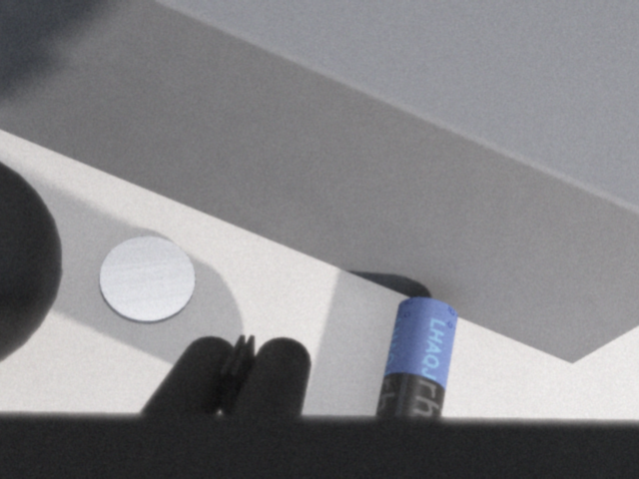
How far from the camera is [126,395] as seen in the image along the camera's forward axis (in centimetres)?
15.8

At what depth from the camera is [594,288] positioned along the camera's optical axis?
15.8 cm

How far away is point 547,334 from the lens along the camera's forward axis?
180mm

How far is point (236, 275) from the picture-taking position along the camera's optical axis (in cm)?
17.7

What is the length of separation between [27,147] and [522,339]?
0.418ft

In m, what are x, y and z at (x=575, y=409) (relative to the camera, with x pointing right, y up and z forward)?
(0.063, -0.042, 0.183)

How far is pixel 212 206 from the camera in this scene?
0.177 metres

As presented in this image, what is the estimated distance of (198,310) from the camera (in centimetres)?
17.1

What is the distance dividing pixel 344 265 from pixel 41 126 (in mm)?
76

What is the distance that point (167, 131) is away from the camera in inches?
6.21

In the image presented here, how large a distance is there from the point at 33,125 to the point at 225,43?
6.4 cm

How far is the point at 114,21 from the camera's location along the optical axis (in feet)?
0.442

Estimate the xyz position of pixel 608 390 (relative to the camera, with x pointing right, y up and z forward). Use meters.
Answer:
(0.073, -0.038, 0.188)
